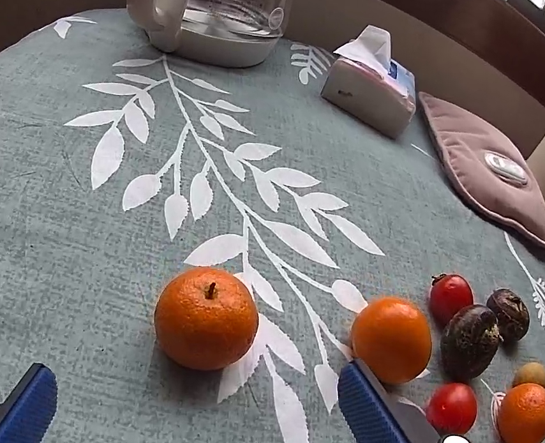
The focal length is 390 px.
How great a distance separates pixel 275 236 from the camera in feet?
0.706

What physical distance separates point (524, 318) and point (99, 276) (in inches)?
10.64

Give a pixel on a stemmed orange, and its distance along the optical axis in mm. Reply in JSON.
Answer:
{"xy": [206, 319], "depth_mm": 130}

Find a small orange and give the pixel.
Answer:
(524,415)

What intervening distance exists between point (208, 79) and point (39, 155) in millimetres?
176

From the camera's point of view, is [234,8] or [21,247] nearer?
[21,247]

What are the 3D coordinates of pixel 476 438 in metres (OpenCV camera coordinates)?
(0.119, 0.113, 0.172)

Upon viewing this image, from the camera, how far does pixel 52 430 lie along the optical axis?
0.103 meters

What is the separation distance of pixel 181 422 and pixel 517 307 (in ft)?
0.768

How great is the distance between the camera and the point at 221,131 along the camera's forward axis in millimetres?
264

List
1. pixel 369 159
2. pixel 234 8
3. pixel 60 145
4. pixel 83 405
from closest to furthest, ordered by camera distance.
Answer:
pixel 83 405, pixel 60 145, pixel 369 159, pixel 234 8

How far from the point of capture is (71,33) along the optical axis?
0.965ft

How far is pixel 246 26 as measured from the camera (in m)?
0.366

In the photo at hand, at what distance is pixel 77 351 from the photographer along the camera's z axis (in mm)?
128

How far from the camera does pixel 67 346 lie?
127mm

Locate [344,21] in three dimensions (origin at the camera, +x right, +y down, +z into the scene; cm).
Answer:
(11.9, -30.0, 53.4)

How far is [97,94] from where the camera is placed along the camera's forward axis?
23.9 centimetres

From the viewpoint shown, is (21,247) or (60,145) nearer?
(21,247)

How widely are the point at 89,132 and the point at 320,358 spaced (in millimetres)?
178
